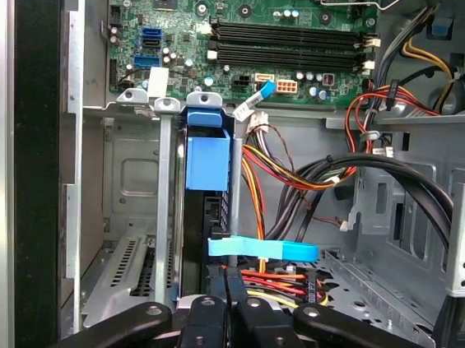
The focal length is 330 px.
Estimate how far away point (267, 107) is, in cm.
30.8
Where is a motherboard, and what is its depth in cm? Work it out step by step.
Location: (233, 22)
Edges: (109, 26), (373, 30)
Span in the image = √((373 - 109)² + (30 - 26)²) = 264 px
True span ≈ 24.1 cm
Distance from the camera = focal length × true span / span in the image = 330 × 24.1 / 264 = 30.1 cm
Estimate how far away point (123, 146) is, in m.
0.31
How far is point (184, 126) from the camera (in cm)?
16.4
